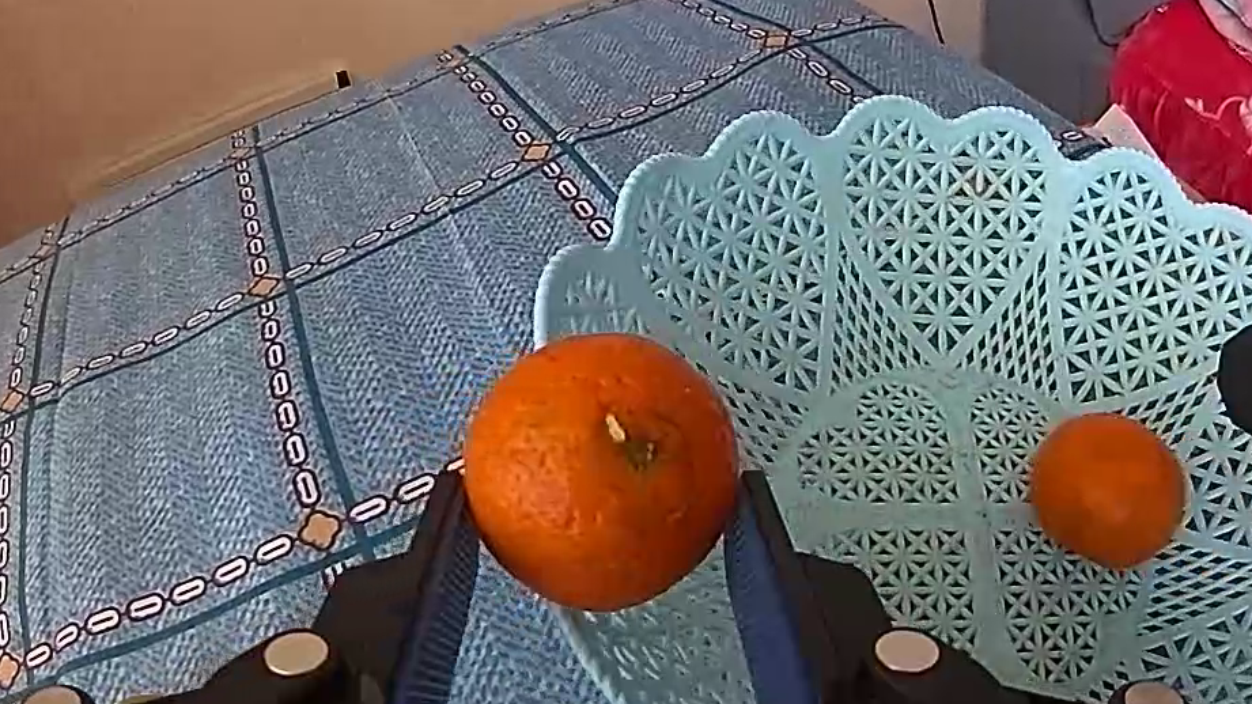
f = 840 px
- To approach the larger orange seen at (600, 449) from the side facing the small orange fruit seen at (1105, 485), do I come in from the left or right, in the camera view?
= right
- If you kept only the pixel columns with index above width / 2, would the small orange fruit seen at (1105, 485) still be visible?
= yes
